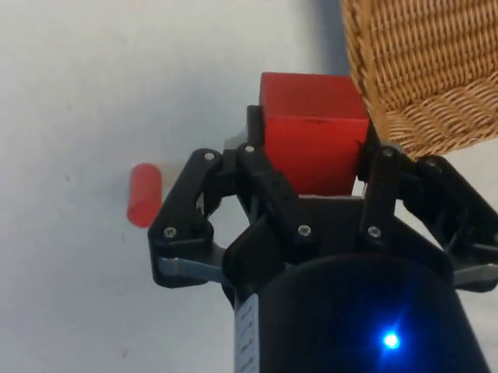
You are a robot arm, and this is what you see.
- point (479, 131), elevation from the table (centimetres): 5.9
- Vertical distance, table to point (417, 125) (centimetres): 3.4
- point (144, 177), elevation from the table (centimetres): 2.2
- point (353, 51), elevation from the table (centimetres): 3.1
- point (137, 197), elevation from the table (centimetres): 5.0
